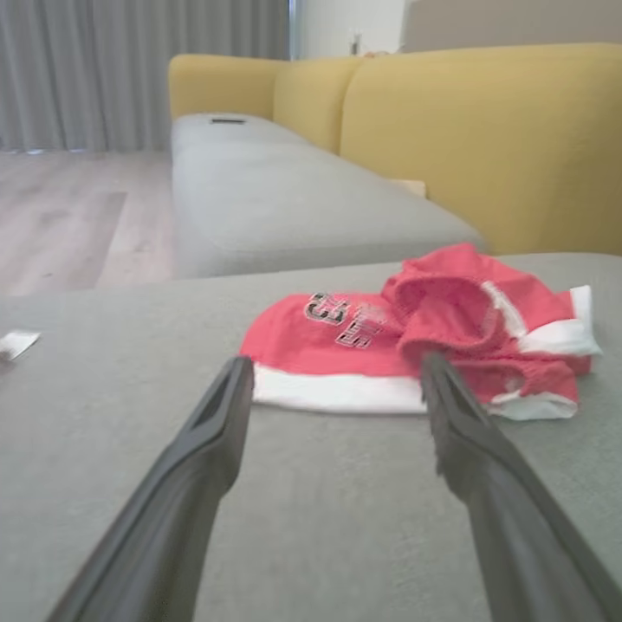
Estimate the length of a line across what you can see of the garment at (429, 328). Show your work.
Actual size ≈ 24.6 cm
Opposite edges: (255, 321), (593, 336)
Size in the image = √((593 - 255)² + (336 - 321)²) = 338 px
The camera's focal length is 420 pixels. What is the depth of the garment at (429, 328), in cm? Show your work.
Distance = focal length · actual size / size in the image = 420 · 24.6 / 338 = 30.6 cm
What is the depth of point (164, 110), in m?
3.349
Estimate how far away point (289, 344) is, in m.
0.314
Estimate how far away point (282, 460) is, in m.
0.242
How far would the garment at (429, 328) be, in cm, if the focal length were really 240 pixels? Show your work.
Distance = focal length · actual size / size in the image = 240 · 24.6 / 338 = 17.5 cm
